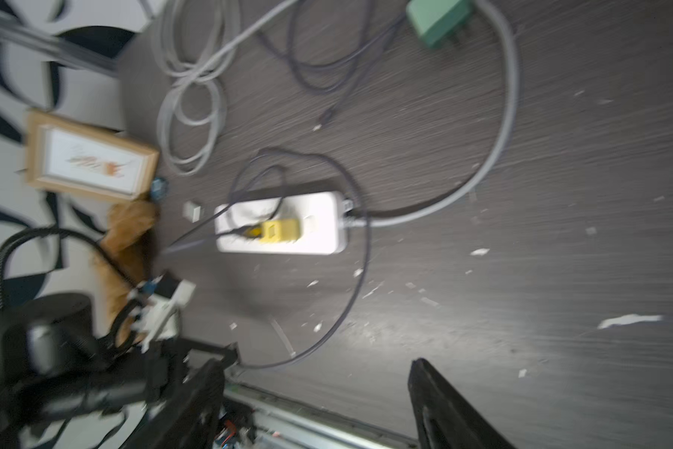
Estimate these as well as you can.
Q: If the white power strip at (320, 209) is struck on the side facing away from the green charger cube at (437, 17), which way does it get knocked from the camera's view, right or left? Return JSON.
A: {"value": "right"}
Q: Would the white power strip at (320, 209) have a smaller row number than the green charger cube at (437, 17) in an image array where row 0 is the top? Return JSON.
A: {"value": "no"}
